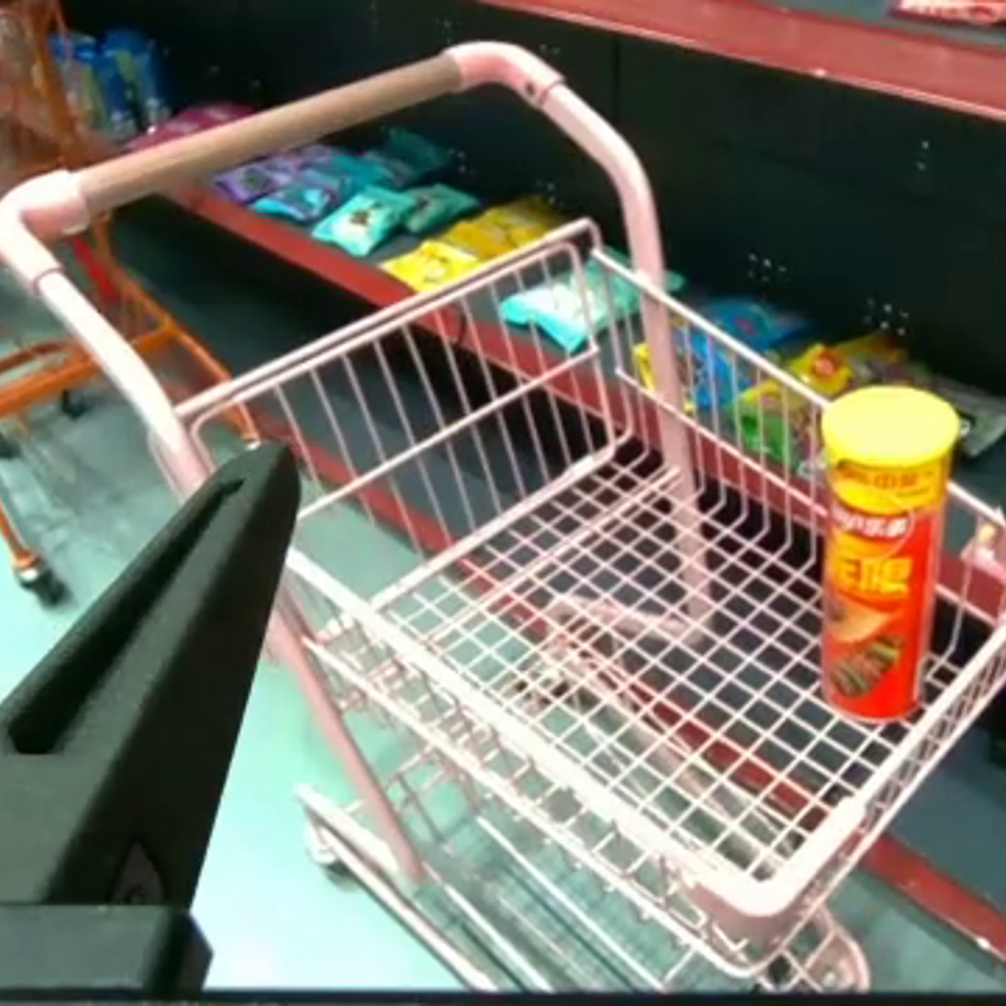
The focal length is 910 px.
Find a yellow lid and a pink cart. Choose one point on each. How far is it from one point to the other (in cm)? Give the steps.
Yellow lid: at (892, 426), depth ≈ 47.0 cm
Pink cart: at (255, 135), depth ≈ 60.4 cm
Difference in the image plane ≈ 43.2 cm
Depth difference = 60.4 - 47.0 = 13.4 cm
Distance = sqrt(difference in the image plane^2 + depth difference^2) = sqrt(43.2^2 + 13.4^2) = 45.2 cm
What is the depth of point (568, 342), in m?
1.025
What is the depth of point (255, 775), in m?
1.194
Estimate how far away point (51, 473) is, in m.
1.736
